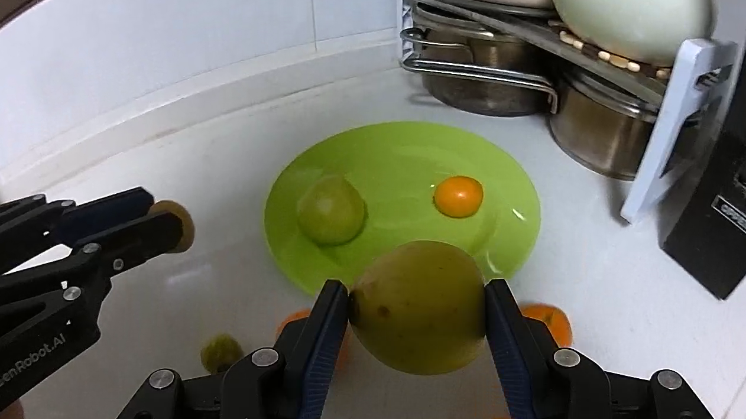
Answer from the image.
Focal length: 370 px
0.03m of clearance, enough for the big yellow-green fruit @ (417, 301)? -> no
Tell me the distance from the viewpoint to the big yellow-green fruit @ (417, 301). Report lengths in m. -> 0.105m
